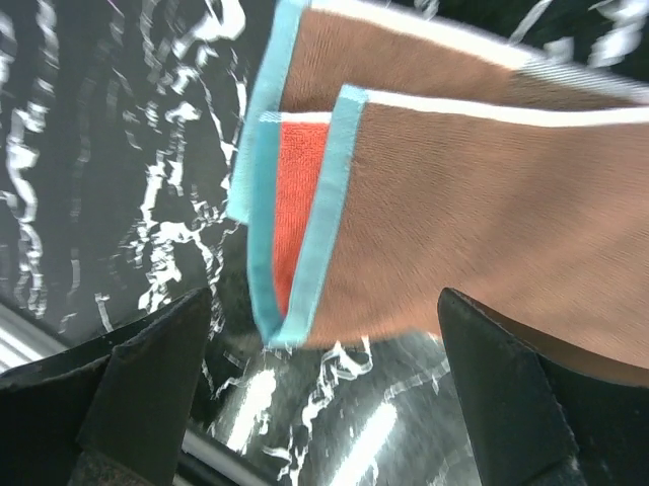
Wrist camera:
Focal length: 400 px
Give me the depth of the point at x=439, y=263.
7.1 inches

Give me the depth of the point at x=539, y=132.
6.3 inches

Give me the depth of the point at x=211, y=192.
9.6 inches

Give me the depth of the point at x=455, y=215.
6.9 inches

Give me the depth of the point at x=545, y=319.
7.1 inches

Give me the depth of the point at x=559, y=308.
7.0 inches

